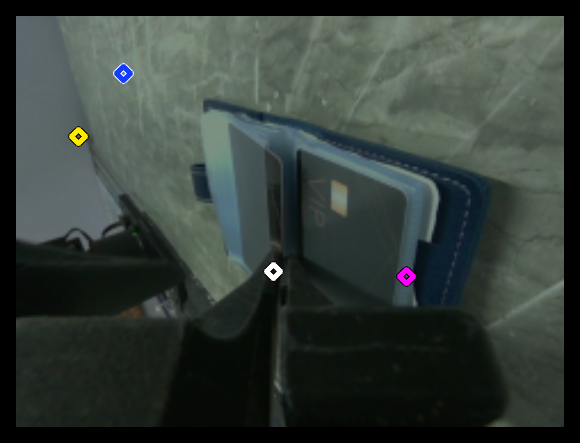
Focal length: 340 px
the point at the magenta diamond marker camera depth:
9.9 cm.
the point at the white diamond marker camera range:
11.9 cm.
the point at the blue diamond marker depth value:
30.4 cm.
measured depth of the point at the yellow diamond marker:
57.6 cm.
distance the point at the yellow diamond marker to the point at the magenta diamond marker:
64.9 cm.
